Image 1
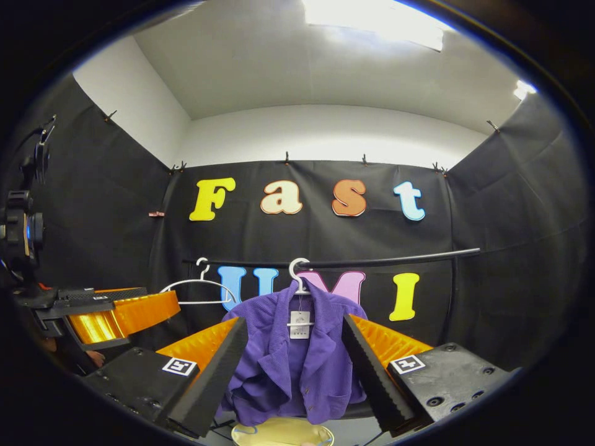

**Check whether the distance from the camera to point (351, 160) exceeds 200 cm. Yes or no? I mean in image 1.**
No

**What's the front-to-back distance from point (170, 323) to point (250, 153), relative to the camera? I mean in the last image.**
76.3 cm

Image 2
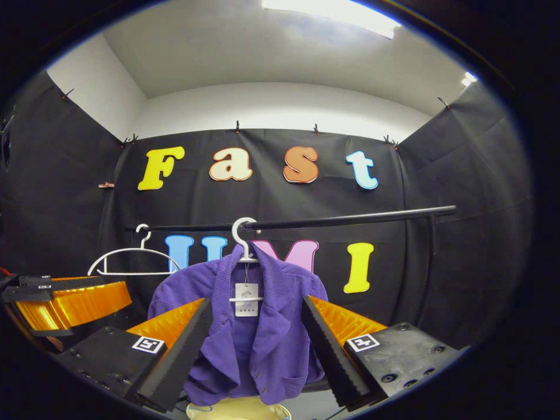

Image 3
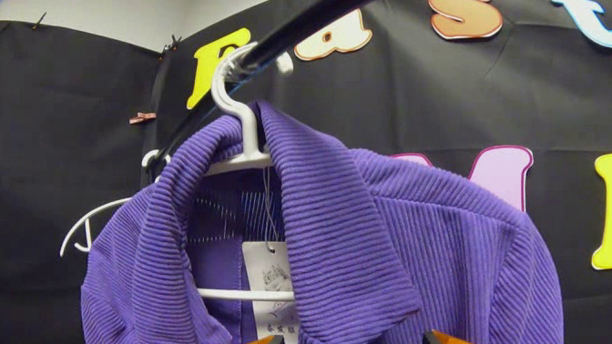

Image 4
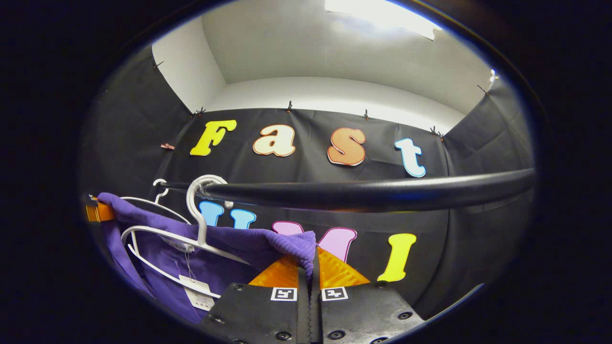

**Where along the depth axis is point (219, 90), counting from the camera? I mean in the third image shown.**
19.7 cm

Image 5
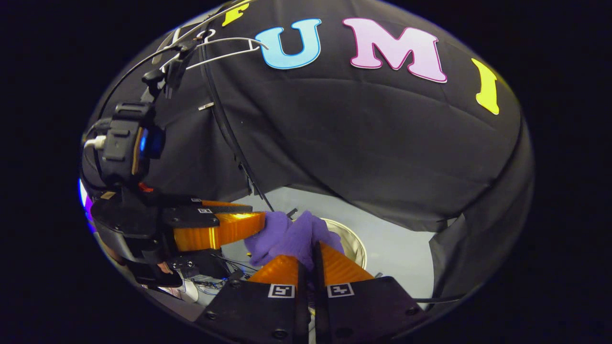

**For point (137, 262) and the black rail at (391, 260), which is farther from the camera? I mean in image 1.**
Point (137, 262)

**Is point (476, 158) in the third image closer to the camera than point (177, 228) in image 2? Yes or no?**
No

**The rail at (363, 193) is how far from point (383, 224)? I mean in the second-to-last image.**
61.3 cm

